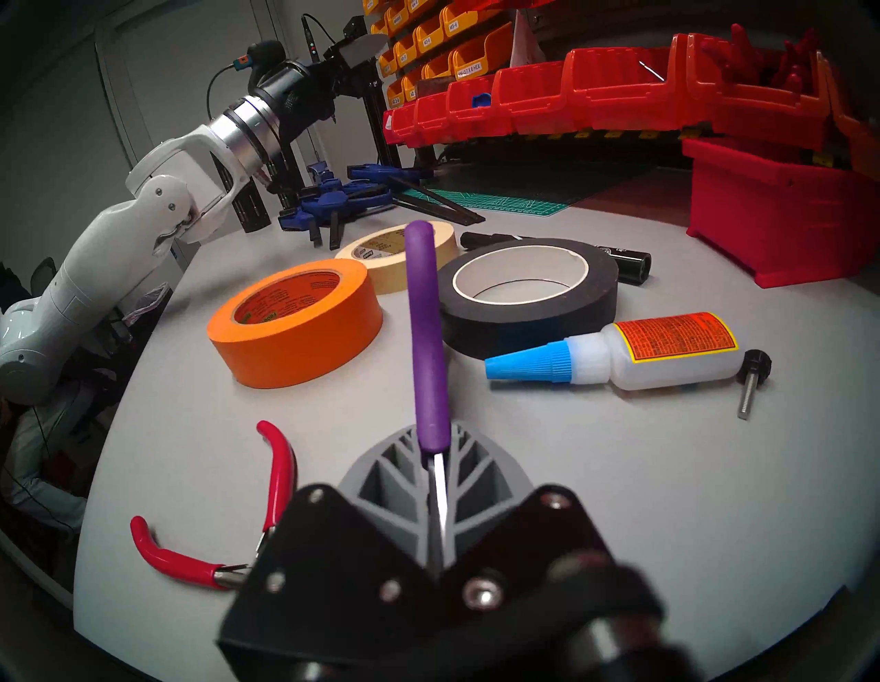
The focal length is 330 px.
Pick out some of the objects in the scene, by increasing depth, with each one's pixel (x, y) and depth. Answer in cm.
white glue bottle: [693, 348], 12.0 cm
red handled pliers: [283, 483], 12.8 cm
black tape roll: [474, 328], 16.9 cm
orange tape roll: [300, 324], 18.2 cm
black marker: [634, 267], 19.8 cm
red plastic bin: [619, 88], 22.5 cm
beige masking tape roll: [382, 252], 34.7 cm
red plastic bin: [531, 96], 34.9 cm
red plastic bin: [466, 122], 40.9 cm
red plastic bin: [433, 126], 46.9 cm
green cutting mat: [469, 200], 48.2 cm
orange plastic bin: [482, 55], 51.8 cm
red plastic bin: [404, 126], 56.6 cm
orange plastic bin: [405, 50], 63.1 cm
blue clamp: [375, 173], 64.1 cm
red plastic bin: [391, 138], 64.4 cm

